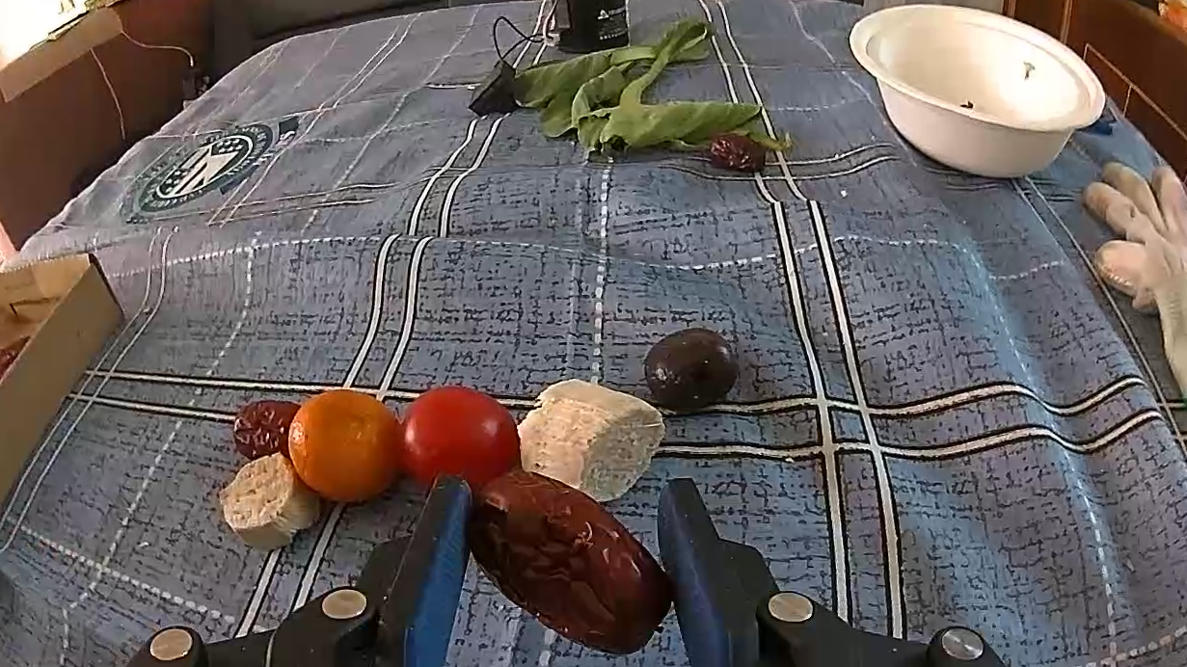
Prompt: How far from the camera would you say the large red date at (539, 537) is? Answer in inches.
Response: Approximately 4.2 inches.

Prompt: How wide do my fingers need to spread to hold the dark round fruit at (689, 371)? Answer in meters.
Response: It's about 0.027 meters across.

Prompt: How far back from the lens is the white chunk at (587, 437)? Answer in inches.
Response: That's 5.5 inches.

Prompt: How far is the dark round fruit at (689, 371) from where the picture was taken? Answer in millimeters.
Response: Roughly 164 millimeters from the viewpoint.

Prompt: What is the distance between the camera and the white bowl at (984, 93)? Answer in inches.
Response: I'd say 10.6 inches.

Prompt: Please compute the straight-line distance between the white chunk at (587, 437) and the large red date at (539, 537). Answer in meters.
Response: About 0.037 meters apart.

